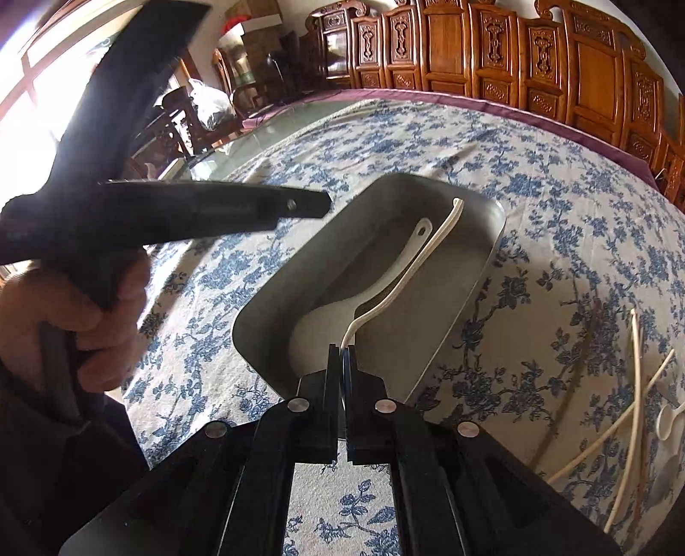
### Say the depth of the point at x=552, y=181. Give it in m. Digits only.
0.25

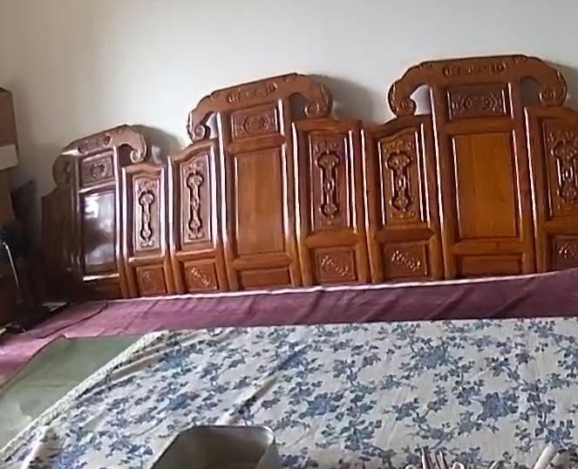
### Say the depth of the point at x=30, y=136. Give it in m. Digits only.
2.21

